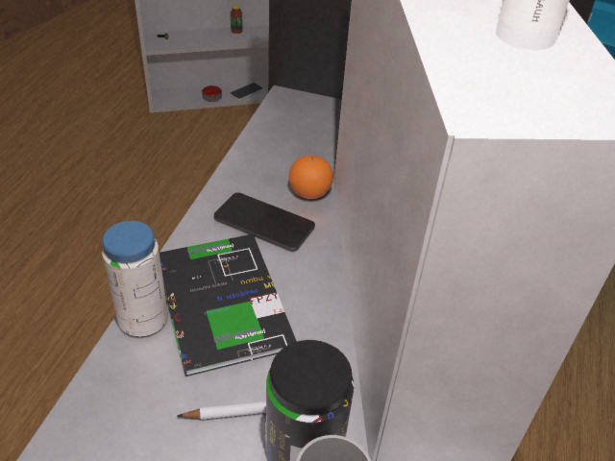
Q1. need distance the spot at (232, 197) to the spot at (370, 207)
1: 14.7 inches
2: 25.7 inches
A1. 1

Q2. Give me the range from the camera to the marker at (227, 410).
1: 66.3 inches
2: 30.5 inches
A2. 2

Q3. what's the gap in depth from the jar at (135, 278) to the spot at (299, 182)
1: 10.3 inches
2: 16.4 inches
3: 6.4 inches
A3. 1

